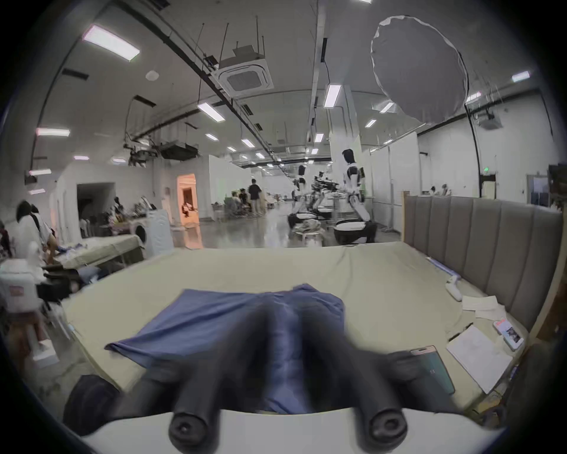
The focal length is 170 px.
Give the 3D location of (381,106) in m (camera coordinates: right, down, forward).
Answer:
(4.616, -5.637, 5.656)

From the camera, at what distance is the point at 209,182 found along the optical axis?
7.148 metres

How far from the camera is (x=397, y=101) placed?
2.948 feet

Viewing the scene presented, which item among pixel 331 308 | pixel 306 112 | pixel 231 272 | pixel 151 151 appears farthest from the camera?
pixel 306 112

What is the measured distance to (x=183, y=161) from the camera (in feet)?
23.076

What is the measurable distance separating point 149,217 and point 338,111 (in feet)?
22.863

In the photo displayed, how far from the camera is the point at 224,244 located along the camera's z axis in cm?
339.6

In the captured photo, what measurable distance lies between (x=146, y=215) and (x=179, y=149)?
517.3 centimetres

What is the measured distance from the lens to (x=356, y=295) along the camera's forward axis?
0.555 meters

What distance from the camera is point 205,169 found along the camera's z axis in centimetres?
706.2

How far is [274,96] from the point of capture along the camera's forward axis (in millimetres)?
5804

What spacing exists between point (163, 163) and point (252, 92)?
6248mm

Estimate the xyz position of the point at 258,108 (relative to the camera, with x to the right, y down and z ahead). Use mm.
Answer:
(-1211, -5683, 6749)

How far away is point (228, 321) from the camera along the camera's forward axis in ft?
1.492

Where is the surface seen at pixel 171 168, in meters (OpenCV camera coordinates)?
(-5.787, -3.020, 7.090)

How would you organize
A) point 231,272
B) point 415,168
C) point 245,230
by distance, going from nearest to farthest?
point 231,272, point 415,168, point 245,230

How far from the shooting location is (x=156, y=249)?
2388 millimetres

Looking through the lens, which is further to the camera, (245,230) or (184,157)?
(184,157)

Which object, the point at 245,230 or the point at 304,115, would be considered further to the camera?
the point at 304,115

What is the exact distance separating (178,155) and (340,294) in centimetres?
831.2

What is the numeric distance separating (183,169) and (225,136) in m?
2.954

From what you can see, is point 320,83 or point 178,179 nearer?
point 320,83

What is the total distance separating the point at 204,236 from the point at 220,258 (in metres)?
3.665
